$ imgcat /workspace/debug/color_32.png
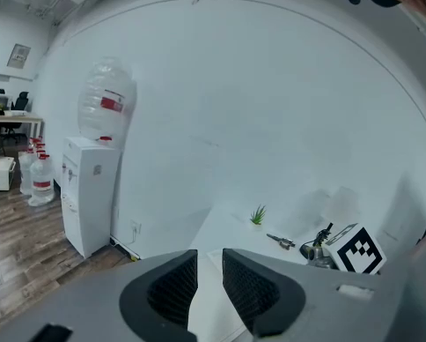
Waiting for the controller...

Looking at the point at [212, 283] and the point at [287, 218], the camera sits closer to the point at [212, 283].
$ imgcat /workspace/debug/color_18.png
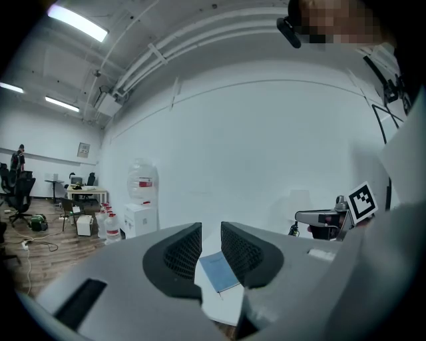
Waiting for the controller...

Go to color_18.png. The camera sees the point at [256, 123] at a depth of 29.6 inches.
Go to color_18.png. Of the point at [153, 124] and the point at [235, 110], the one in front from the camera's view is the point at [235, 110].
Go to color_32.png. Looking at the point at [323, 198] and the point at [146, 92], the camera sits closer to the point at [323, 198].
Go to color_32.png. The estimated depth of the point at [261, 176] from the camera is 25.6 inches.
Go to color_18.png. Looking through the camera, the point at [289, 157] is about 24.9 inches away.
